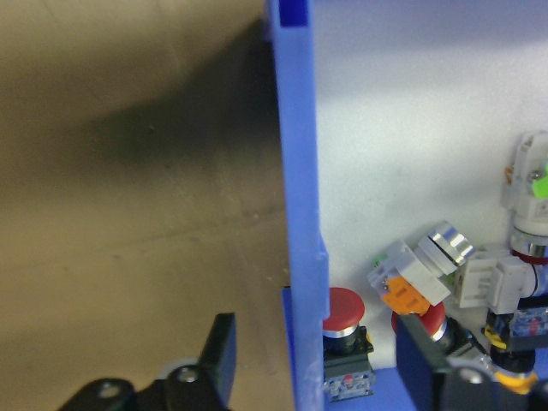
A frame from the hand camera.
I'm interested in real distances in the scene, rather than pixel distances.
Q1. How far is point (336, 124) located from point (325, 212)?
A1. 6.1 centimetres.

Q2. How far is point (394, 98) located from point (515, 41)?
A2. 7.8 centimetres.

Q3. Work out which of point (325, 212) and point (262, 372) is closer to the camera.
A3. Point (325, 212).

Q4. Estimate the camera's range to point (515, 41).
A4. 23.7 centimetres.

Q5. how about point (455, 186), is it farther than 60 centimetres from the camera
(yes/no)
A5. No.

